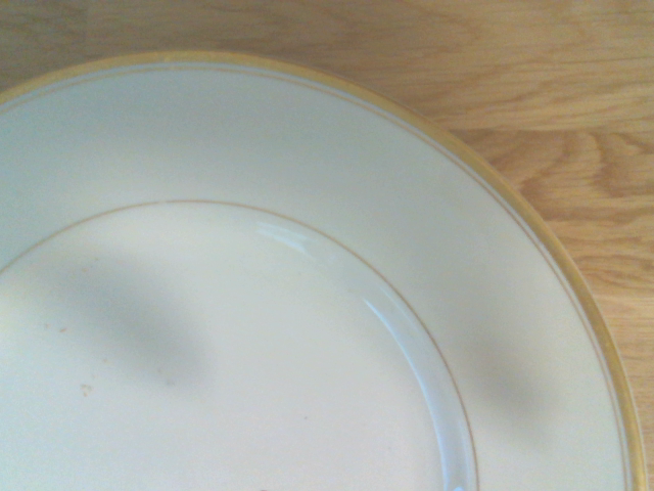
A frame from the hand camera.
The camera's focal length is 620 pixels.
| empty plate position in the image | (307, 185) |
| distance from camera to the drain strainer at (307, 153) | not in view |
